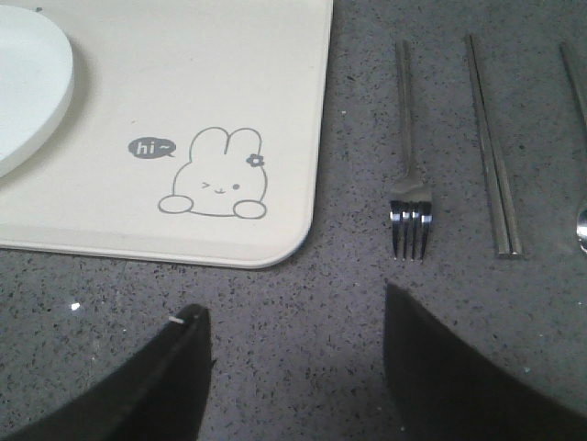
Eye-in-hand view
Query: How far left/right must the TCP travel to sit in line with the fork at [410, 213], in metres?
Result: Close to 0.067 metres right.
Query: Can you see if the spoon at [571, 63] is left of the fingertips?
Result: No.
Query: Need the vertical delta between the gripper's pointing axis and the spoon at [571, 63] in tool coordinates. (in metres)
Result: Around 0.054 metres up, I think.
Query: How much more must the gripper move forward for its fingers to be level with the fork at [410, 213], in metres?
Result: Close to 0.155 metres.
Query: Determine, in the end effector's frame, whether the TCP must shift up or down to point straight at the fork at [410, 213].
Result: It's down.
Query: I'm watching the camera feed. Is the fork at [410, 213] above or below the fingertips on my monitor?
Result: The fork at [410, 213] appears above the fingertips in the image.
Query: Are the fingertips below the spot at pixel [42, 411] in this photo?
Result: No.
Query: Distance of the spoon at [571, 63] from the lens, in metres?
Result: I'd estimate 0.332 metres.
